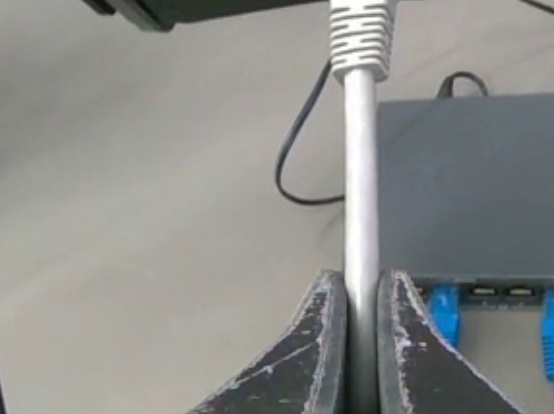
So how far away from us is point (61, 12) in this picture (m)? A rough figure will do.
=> 0.56 m
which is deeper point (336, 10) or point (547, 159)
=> point (547, 159)
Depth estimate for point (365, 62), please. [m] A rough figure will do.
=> 0.15 m
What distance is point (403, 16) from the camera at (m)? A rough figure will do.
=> 0.44 m
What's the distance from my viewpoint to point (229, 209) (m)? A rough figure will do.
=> 0.38 m
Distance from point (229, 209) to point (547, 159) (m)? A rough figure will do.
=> 0.16 m
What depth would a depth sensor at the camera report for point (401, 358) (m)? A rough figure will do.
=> 0.10 m
